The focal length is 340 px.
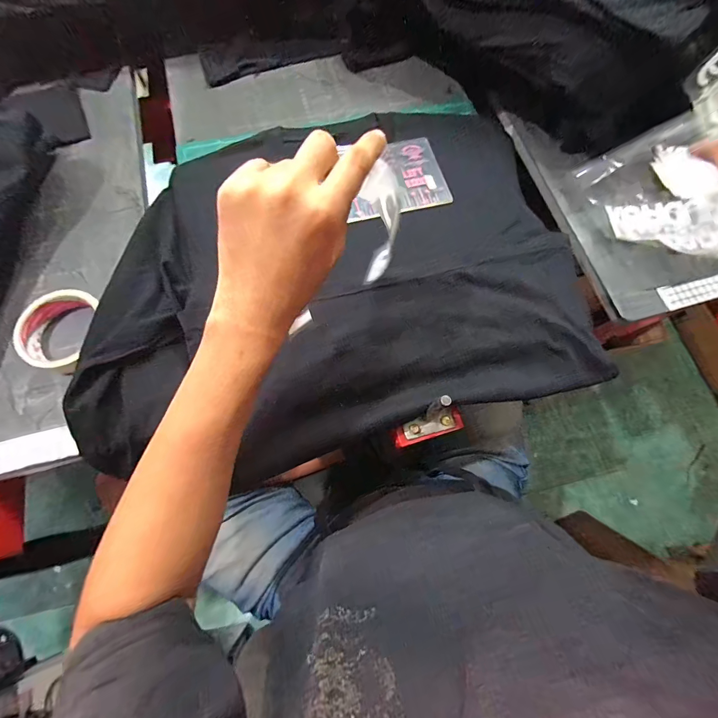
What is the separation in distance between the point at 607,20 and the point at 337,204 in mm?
465

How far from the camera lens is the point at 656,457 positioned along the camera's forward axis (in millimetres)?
1255

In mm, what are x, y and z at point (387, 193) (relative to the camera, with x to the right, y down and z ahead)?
(22, -126, 258)

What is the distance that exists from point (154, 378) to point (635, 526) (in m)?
1.536

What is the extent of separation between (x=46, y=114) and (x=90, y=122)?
66 mm

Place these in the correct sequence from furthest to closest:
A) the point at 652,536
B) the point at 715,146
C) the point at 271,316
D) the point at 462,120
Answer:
the point at 652,536 > the point at 462,120 > the point at 715,146 > the point at 271,316

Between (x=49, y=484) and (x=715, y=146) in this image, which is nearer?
(x=715, y=146)

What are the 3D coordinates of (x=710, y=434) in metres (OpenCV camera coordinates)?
(1.289, 0.276, 1.241)

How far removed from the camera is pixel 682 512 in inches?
46.59

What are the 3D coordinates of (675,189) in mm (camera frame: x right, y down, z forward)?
(436, -234, 467)

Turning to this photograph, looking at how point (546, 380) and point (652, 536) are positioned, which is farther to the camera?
point (652, 536)

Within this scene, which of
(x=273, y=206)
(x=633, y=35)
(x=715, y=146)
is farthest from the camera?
(x=633, y=35)

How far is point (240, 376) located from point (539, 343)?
0.350 metres

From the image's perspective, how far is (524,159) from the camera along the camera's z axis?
0.519 m

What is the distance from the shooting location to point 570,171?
1.563ft

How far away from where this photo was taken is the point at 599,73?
429 millimetres

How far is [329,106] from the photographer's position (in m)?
0.514

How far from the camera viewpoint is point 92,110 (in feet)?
1.646

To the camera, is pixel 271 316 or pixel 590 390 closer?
pixel 271 316

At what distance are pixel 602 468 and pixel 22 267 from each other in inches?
64.58

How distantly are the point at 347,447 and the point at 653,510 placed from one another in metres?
1.288

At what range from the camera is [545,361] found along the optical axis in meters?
0.408

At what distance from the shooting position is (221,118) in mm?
505
